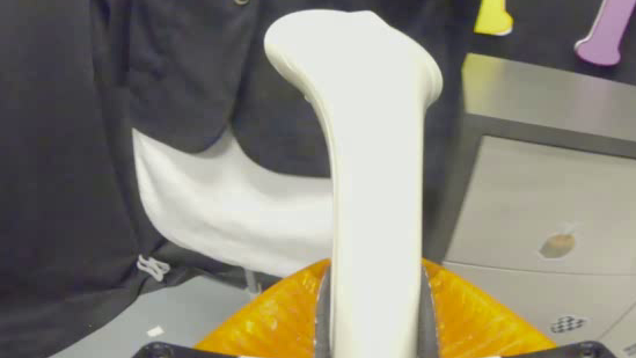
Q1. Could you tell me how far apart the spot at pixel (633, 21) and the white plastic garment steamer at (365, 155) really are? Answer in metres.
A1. Just about 0.736 meters.

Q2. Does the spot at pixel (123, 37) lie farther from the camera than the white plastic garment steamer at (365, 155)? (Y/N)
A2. Y

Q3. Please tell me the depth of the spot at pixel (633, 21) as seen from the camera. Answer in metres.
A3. Looks like 0.456 meters.

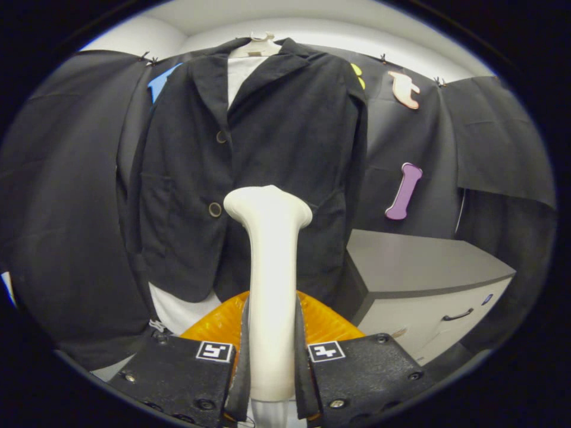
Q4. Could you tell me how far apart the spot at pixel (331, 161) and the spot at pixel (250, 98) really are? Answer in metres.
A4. Just about 0.147 meters.

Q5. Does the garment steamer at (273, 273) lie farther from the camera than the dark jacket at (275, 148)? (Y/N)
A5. N

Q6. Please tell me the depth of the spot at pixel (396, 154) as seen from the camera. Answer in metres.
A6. Looks like 0.586 meters.

